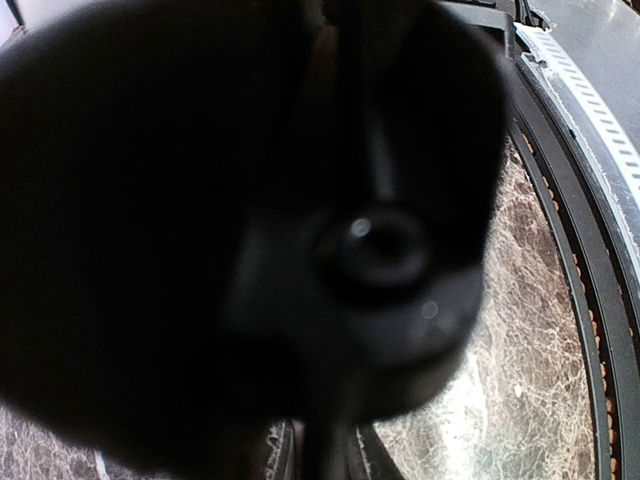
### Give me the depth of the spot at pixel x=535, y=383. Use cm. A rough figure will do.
Close to 12 centimetres.

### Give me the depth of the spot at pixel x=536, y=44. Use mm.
Its depth is about 241 millimetres.

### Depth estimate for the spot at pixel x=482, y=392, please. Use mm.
122 millimetres from the camera.

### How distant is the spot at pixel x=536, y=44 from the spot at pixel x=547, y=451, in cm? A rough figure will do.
My estimate is 33 centimetres.

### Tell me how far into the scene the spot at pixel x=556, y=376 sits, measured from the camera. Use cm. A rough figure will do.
Roughly 12 centimetres from the viewpoint.

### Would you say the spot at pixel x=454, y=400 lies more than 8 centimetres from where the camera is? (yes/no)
Yes

